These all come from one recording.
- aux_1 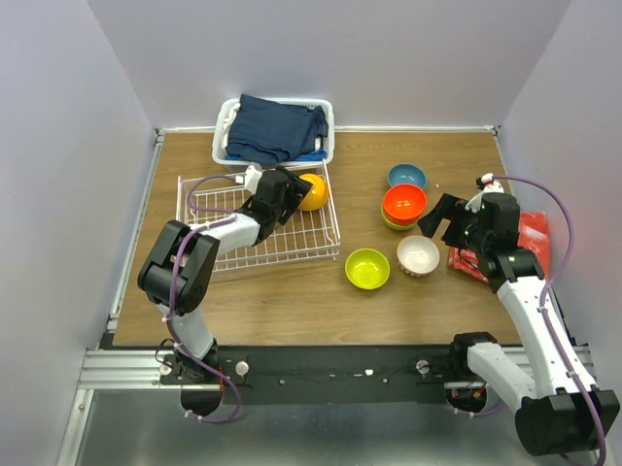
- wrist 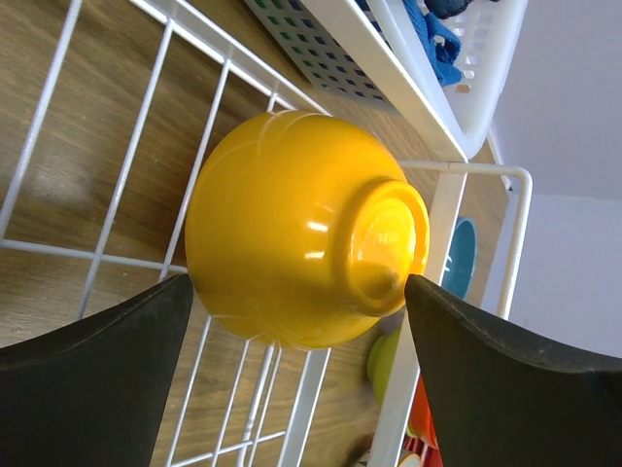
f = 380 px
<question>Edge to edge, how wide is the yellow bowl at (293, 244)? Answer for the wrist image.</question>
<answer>98 millimetres.</answer>
